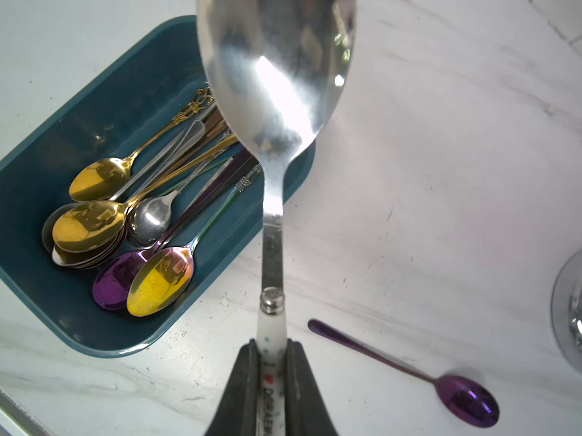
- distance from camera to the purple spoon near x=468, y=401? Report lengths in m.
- 0.262 metres
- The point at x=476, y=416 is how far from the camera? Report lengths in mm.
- 260 millimetres
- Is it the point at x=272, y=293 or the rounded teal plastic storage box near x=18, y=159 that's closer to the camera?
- the point at x=272, y=293
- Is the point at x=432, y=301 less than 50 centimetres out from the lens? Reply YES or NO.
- YES
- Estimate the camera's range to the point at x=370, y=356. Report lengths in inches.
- 10.5 inches
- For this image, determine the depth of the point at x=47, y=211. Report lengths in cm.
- 19.9 centimetres
